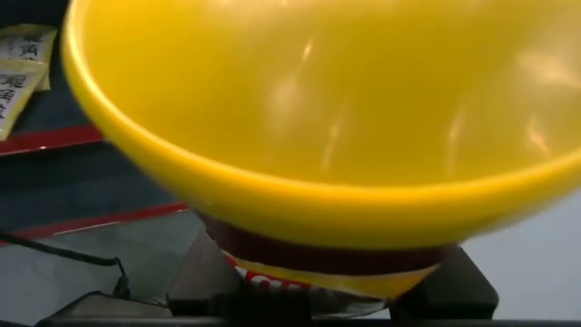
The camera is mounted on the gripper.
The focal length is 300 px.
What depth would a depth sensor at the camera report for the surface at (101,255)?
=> Approximately 974 millimeters
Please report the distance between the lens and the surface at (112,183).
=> Approximately 961 millimeters
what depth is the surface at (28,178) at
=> Approximately 946 millimeters
